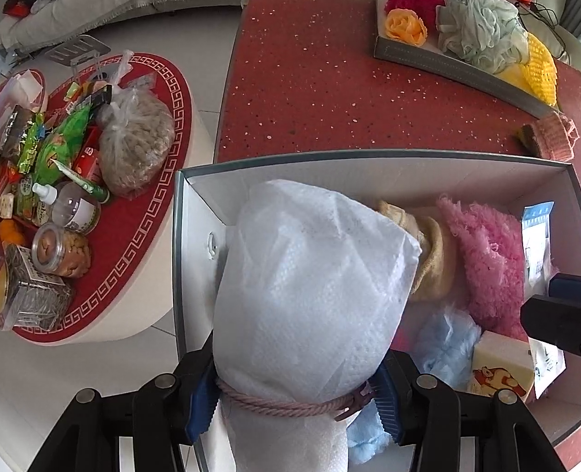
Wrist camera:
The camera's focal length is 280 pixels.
Tell me the distance between the camera and the spot at pixel (215, 211). Tell me briefly.
Looks like 194 mm.

How far do you reckon the spot at pixel (134, 236) is from the spot at pixel (256, 260)? Tell me briefly.
Looks like 452 mm.

How far does the spot at pixel (269, 35) sit from the spot at pixel (253, 50)? Answer in a sentence.
They're about 39 mm apart.

If you stretched a string from the spot at pixel (215, 211) straight to the spot at pixel (217, 183), how long would it be? Tell me briefly.
Looks like 44 mm.

How much distance separates the camera from the spot at pixel (253, 50)? Tell me briefly.
Around 293 mm.

